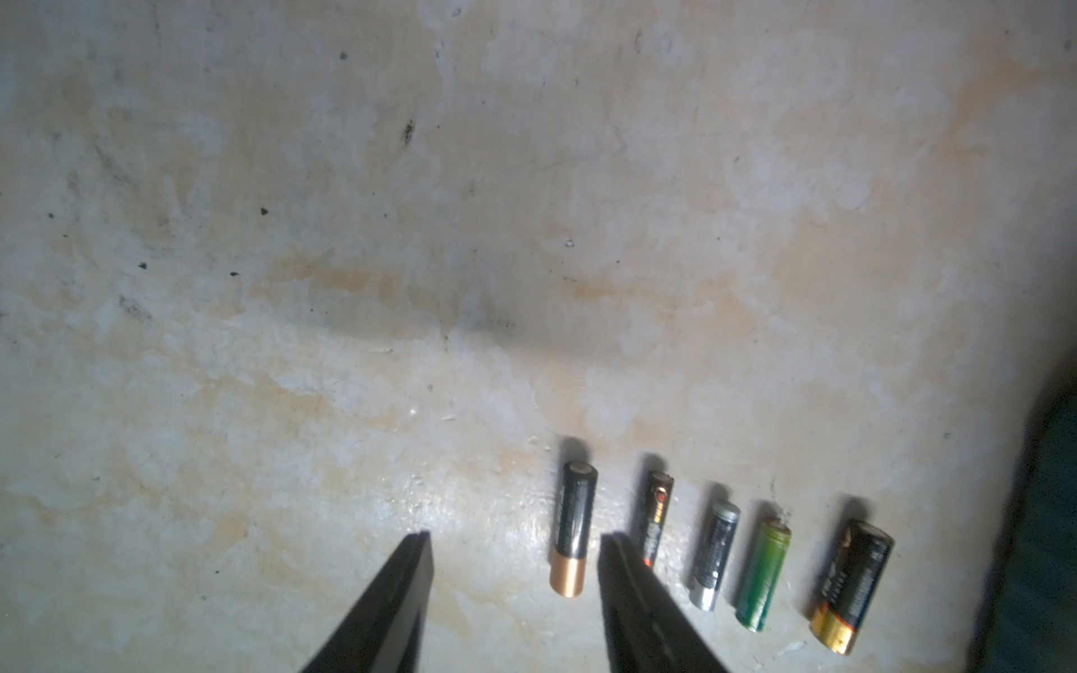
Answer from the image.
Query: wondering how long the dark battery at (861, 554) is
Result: 5.0 cm.
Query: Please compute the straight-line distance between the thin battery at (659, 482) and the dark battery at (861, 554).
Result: 8.3 cm.
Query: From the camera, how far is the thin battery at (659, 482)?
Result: 14.8 cm.
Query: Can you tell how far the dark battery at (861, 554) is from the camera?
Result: 14.7 cm.
